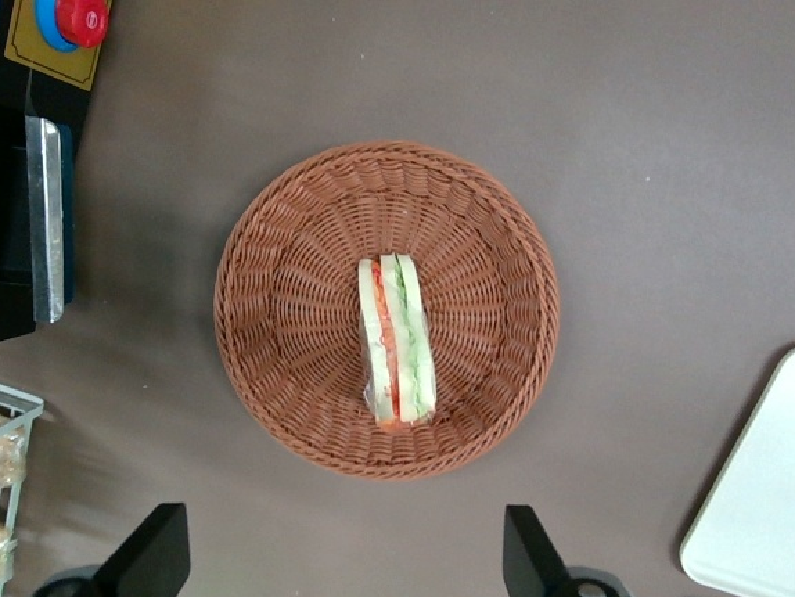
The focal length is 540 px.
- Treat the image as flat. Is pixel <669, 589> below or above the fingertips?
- below
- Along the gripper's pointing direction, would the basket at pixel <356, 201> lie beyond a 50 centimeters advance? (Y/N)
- N
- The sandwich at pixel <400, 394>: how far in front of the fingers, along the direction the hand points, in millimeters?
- about 243 millimeters
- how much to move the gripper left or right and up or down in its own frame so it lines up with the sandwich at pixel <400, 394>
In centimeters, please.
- right by 2.2 centimeters and down by 2.9 centimeters
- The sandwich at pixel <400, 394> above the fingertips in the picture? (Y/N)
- Y
